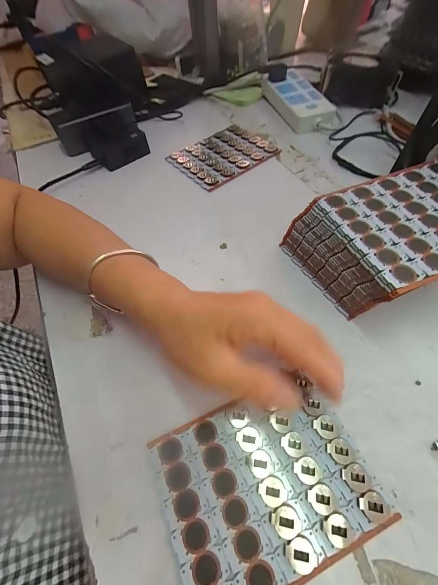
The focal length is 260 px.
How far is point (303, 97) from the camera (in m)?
0.45
